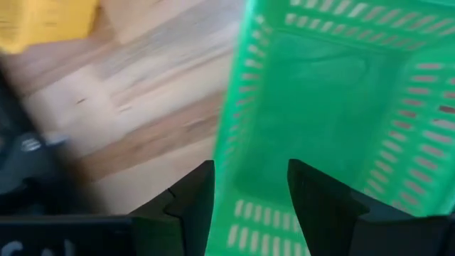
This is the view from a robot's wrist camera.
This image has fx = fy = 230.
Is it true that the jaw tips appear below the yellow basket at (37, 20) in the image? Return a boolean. True.
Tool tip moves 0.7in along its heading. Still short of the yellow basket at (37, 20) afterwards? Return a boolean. True
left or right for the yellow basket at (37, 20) Left.
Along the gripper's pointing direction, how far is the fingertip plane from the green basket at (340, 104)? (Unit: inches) 2.3in.
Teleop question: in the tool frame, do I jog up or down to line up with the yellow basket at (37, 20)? Up.
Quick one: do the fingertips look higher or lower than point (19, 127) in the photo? Lower.
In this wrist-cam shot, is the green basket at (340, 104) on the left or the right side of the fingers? Right.
